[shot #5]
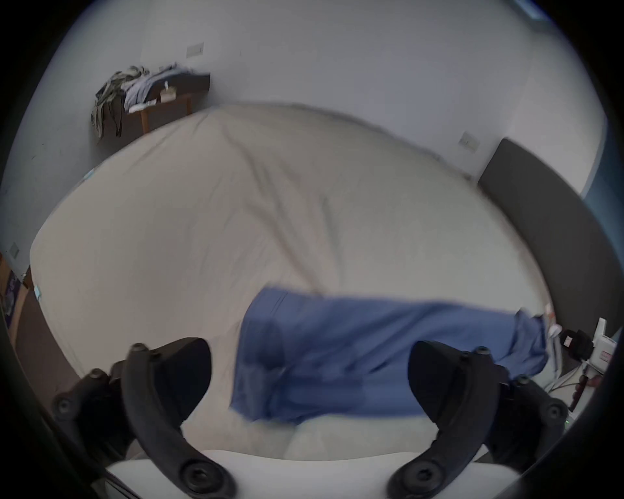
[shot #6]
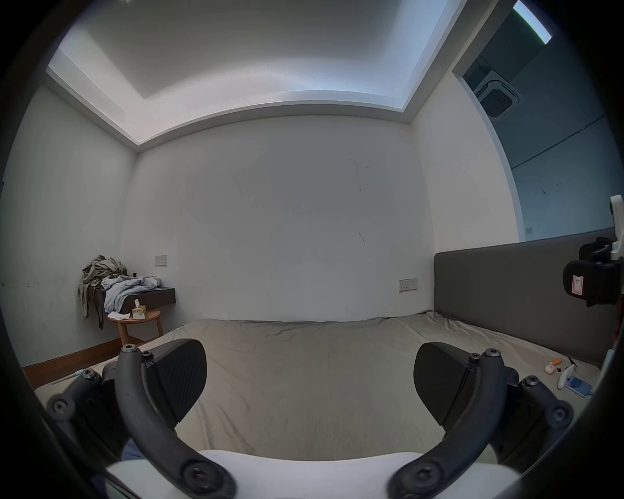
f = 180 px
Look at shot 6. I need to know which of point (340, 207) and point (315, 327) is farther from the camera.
point (340, 207)
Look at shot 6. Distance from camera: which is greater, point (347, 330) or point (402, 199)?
point (402, 199)
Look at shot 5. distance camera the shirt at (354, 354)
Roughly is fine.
185 mm
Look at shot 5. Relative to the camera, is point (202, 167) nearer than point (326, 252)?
no
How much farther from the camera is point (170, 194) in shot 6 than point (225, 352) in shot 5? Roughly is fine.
1258 mm
